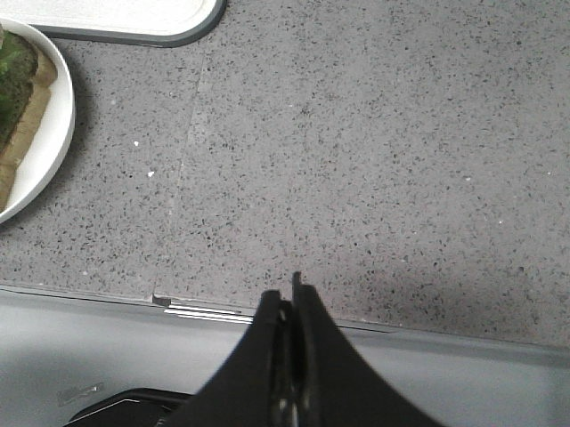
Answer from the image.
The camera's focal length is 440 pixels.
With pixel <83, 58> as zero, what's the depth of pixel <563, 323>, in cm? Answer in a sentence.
My estimate is -8.5 cm.

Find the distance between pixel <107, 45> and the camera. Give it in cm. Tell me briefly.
Around 35.3 cm.

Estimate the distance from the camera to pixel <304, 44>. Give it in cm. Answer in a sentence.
I'd say 34.4 cm.

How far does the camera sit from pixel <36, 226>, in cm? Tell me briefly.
Somewhere near 30.6 cm.

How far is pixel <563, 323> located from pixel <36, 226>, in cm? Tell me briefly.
Approximately 34.6 cm.

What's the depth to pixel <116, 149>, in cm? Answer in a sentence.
I'd estimate 32.2 cm.

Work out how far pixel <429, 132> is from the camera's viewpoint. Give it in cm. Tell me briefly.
Looks like 31.2 cm.

